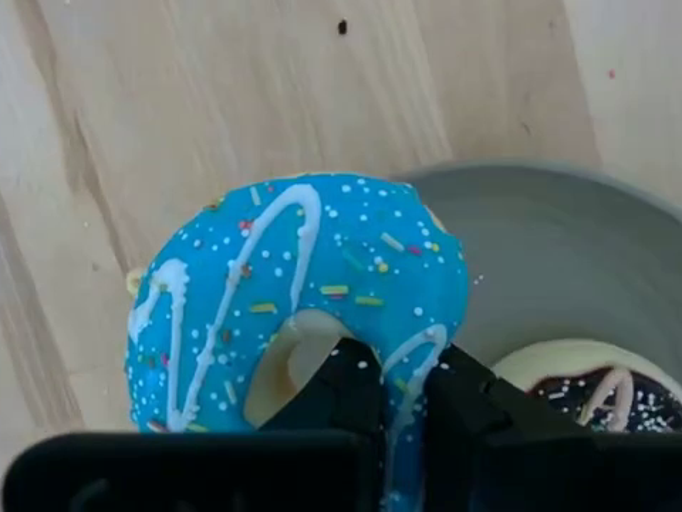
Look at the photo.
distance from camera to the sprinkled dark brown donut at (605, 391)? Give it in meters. The camera is 0.148 meters from the sprinkled dark brown donut at (605, 391).
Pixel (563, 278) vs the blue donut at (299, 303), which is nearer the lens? The blue donut at (299, 303) is closest.
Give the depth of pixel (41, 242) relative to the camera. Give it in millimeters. The depth is 202 millimeters.
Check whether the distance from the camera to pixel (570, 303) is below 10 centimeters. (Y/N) N
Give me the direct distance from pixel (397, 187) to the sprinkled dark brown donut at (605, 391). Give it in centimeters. roughly 11.0 centimeters
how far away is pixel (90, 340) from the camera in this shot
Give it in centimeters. Pixel (90, 340) sits about 20.5 centimeters away.
